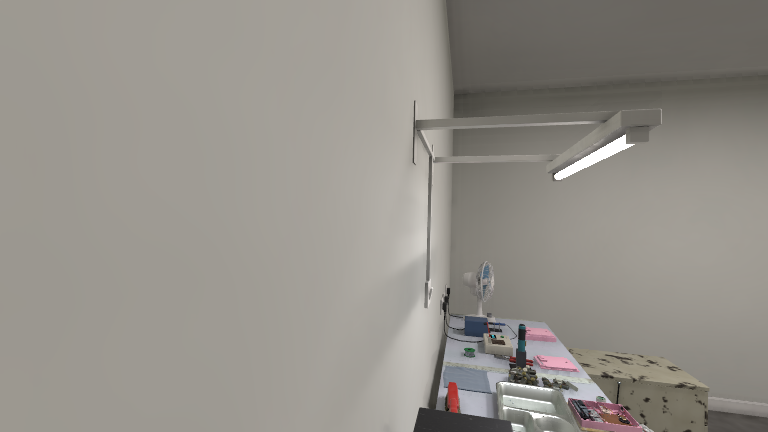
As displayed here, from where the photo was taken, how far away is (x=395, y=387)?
26.00 inches

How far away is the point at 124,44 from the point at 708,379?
3879 mm

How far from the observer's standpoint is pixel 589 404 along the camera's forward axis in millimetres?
1151

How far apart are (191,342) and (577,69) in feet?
10.277

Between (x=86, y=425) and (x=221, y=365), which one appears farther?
(x=221, y=365)

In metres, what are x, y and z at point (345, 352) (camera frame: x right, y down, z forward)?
(-0.043, 0.151, 0.374)

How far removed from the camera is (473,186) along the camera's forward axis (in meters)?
3.093

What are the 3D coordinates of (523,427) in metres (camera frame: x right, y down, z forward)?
(0.441, 0.669, 1.070)

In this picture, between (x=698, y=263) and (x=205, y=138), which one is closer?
(x=205, y=138)

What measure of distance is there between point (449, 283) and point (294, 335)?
9.573 feet

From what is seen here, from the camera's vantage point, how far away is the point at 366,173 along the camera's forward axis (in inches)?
17.26

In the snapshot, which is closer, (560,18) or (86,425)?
(86,425)

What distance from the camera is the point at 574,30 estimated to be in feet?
6.835

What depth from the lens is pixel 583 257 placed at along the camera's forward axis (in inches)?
112.92

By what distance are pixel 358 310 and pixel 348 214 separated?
0.413 ft

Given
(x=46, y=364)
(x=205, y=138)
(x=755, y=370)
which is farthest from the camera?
(x=755, y=370)

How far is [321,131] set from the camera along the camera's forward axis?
0.985ft

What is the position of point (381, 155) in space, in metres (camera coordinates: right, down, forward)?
(-0.004, -0.092, 0.514)

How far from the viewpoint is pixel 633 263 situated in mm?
2781

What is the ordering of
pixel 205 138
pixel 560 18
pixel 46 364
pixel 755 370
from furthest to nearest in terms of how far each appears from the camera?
pixel 755 370
pixel 560 18
pixel 205 138
pixel 46 364

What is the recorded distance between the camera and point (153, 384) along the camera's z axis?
0.142 metres

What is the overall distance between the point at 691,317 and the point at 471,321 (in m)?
2.082

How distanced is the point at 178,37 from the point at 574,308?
10.925ft
